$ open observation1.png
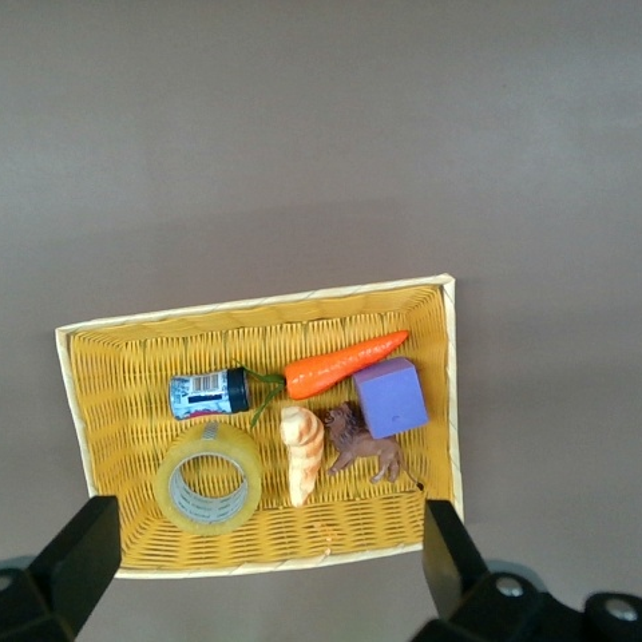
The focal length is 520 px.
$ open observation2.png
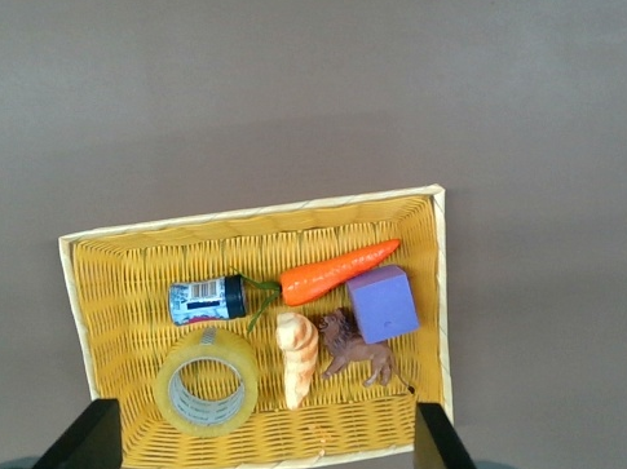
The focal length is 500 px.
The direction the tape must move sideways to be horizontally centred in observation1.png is right.
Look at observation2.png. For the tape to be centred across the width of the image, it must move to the right.
